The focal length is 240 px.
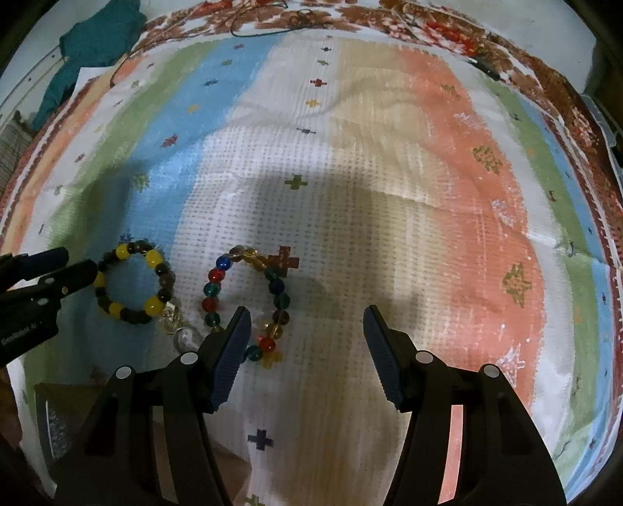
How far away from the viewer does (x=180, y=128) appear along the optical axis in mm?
195

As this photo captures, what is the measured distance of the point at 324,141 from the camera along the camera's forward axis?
6.93 inches

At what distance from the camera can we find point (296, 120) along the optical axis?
19.0 centimetres

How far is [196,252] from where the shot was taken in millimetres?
147

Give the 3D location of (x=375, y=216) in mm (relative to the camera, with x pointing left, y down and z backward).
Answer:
(-43, -25, -154)

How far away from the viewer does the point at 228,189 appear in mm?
162

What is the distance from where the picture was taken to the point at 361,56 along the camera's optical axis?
0.843 ft

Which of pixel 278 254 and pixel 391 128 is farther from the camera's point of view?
pixel 391 128

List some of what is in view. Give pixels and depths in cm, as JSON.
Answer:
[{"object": "striped cloth", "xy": [389, 156], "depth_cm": 17.3}]

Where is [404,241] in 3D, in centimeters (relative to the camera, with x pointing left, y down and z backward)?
(-6.1, -0.8, -14.9)

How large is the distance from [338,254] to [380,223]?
0.036 m

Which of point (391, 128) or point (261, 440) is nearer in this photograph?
point (261, 440)

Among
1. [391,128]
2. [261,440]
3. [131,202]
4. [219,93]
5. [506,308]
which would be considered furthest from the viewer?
[219,93]

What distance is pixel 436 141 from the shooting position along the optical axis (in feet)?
0.610

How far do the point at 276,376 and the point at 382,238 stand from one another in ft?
0.350

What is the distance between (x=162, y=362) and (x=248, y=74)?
31.7 centimetres

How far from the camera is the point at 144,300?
13.6cm
